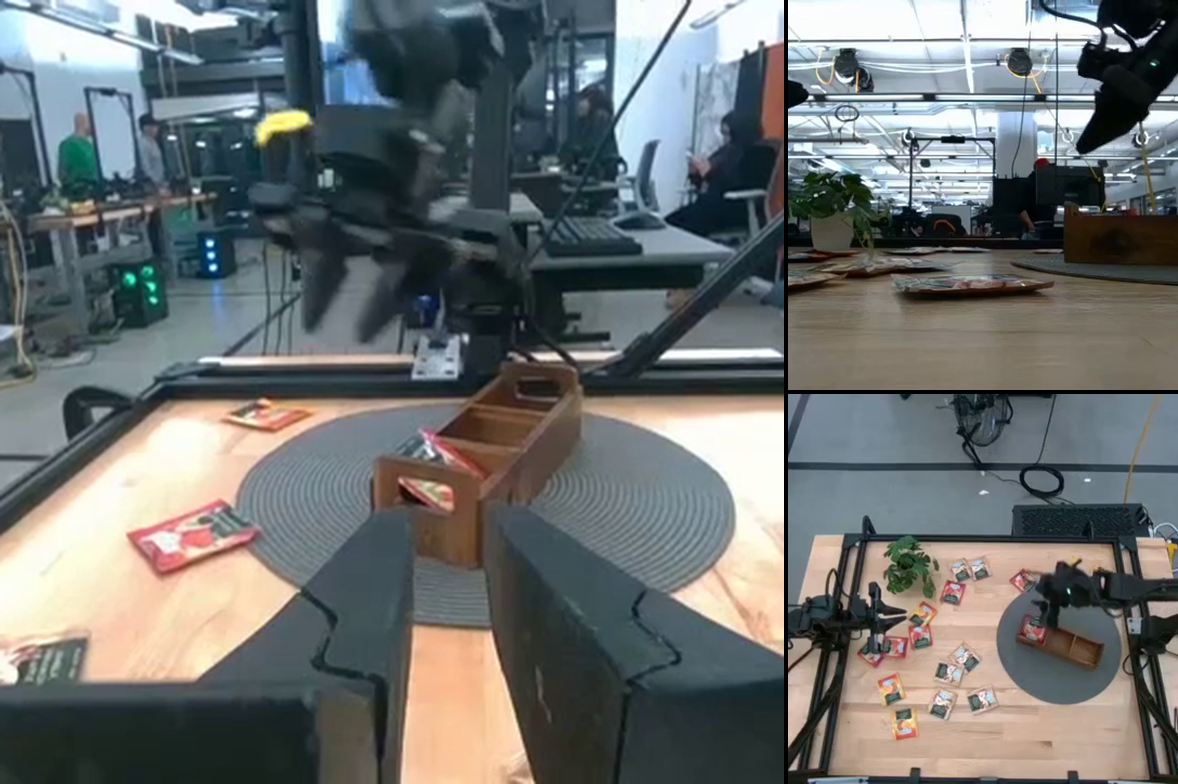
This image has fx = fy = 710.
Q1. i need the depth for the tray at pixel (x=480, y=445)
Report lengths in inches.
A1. The z-distance from the camera to the tray at pixel (x=480, y=445) is 20.8 in.

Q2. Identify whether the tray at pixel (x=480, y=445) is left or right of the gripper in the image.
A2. Relative to my fingers, the tray at pixel (x=480, y=445) is on my right.

